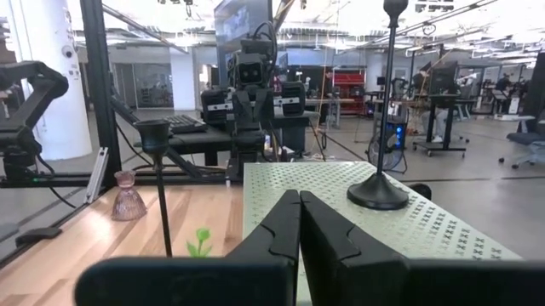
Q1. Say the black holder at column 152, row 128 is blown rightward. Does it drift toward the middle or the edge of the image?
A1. The middle

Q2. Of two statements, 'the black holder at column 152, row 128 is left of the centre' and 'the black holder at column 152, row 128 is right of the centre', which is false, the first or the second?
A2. The second

